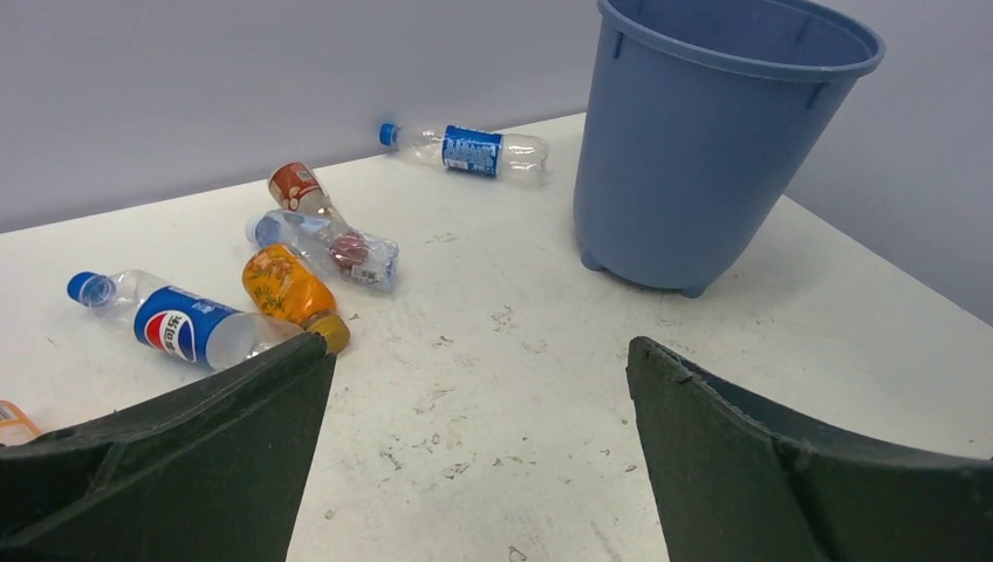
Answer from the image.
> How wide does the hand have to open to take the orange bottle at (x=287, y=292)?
5.0 centimeters
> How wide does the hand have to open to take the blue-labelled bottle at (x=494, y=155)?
5.4 centimeters
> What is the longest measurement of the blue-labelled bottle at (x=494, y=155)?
23.4 centimeters
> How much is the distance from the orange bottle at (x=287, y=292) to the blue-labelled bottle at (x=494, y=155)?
33.7 centimeters
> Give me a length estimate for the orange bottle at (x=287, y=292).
12.2 centimeters
